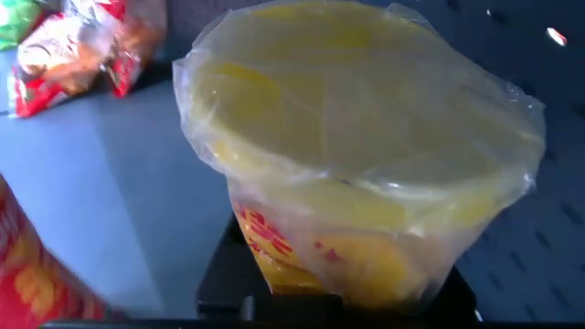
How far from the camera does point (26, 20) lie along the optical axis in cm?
59.2

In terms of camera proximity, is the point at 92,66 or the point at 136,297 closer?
the point at 136,297

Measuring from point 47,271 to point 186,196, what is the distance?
20.8cm

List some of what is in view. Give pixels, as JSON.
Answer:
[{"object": "film-covered lid", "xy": [366, 174]}]

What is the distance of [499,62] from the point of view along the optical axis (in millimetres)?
151

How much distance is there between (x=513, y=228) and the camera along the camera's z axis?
0.589ft

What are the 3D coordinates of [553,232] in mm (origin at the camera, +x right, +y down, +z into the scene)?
(143, 37, 161)

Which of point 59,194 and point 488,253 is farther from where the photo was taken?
point 59,194

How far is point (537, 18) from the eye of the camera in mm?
132

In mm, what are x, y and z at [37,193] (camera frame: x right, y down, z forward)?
(-290, 33, 341)

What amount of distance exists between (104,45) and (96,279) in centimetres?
36.5

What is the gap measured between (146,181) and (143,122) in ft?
0.43

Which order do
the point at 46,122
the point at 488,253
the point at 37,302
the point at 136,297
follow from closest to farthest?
1. the point at 37,302
2. the point at 488,253
3. the point at 136,297
4. the point at 46,122

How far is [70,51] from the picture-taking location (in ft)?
1.46

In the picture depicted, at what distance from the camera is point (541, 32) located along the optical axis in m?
0.13

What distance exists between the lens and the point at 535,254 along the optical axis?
0.17 m

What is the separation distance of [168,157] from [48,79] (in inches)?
9.45

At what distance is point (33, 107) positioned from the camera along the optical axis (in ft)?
1.46
